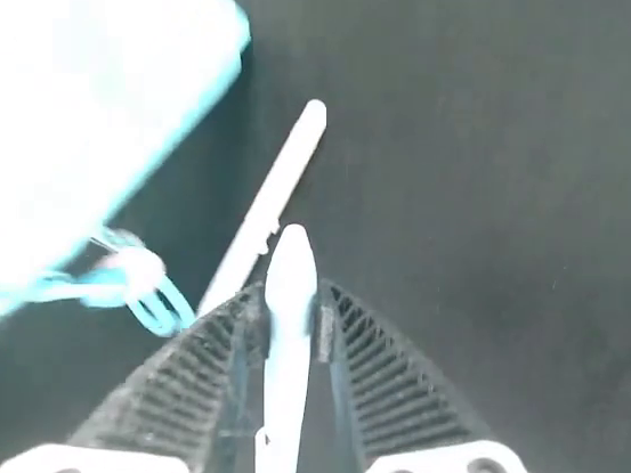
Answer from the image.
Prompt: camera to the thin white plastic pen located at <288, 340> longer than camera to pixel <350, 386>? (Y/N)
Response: Y

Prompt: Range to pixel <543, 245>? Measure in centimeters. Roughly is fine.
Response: 30

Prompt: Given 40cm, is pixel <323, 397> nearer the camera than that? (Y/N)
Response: Y

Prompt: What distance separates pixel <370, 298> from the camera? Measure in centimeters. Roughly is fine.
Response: 28

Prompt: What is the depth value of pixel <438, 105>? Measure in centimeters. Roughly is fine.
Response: 29

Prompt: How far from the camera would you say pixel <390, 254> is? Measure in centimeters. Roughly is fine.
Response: 29

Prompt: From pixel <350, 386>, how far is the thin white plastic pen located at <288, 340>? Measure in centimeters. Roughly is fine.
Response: 4

